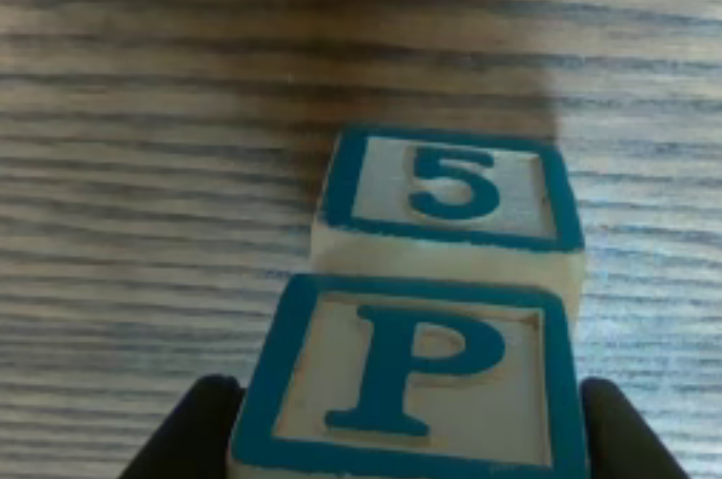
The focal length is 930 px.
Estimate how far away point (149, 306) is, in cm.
14.0
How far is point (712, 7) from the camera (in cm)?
11.8
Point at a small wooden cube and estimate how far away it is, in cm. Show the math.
Position in the image: (409, 451)
Edge pixels: (229, 447), (586, 447)
Apparent size = 586 - 229 = 357 px
Real size: about 3.0 cm
Depth = focal length * real size / apparent size = 930 * 3.0 / 357 = 7.8 cm
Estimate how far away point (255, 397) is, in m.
0.082
